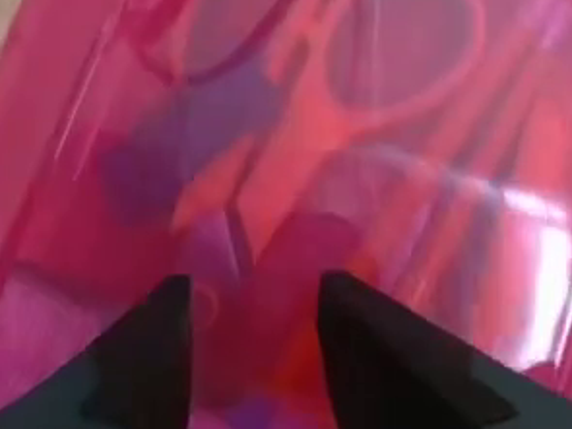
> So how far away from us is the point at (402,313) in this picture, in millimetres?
It's roughly 90 mm from the lens.
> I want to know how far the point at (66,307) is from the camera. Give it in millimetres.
It's about 146 mm away.
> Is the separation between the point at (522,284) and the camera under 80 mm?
no
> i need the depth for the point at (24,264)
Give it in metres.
Around 0.146 m.
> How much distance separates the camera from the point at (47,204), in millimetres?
That's 148 mm.
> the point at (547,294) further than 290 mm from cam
no
